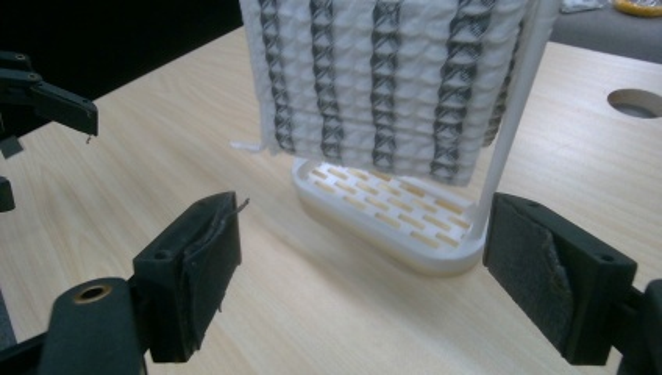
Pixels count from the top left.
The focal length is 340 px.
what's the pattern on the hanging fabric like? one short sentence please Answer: it's white with dark grey vertical stripes and a bumpy, quilted-looking texture.
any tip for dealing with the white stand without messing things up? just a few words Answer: go gently so it doesn't tip
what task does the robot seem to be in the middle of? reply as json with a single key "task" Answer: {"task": "handling a towel hanging on a small rack"}
Would the white drying rack at (x=391, y=227) be more than 13 centimetres from the camera in this shot? Answer: Yes.
From this vantage point, how far off is point (x=391, y=30) in centimetres? Answer: Roughly 14.4 centimetres.
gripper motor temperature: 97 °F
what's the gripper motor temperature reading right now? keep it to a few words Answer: 97 °F
